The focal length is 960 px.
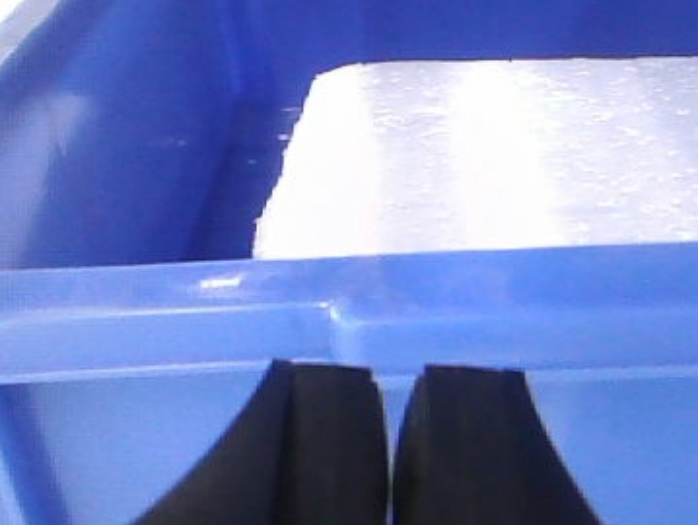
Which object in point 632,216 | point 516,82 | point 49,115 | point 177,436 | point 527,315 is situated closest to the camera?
point 527,315

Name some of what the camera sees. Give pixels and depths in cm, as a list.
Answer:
- big blue crate (644, 440): 20.2 cm

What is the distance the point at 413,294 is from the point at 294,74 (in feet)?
1.582

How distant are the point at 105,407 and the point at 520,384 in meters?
0.112

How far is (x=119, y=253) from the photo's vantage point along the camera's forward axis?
0.371 metres

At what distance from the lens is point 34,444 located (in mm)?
204

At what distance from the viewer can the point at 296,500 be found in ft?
0.307

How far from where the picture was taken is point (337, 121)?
0.451m

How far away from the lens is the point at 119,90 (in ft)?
1.239

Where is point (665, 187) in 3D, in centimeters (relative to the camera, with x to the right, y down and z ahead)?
(12.4, -2.9, 37.5)

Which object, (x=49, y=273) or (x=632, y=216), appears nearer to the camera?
(x=49, y=273)

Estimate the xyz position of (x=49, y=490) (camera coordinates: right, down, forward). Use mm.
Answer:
(-65, 50, 214)

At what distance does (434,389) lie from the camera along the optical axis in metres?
0.108

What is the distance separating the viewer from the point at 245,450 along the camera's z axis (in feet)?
0.316

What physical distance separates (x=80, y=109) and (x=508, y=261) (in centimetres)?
20.6

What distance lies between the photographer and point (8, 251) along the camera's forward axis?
270 mm

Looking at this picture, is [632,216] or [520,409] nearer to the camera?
[520,409]

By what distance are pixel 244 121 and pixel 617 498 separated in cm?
43.8
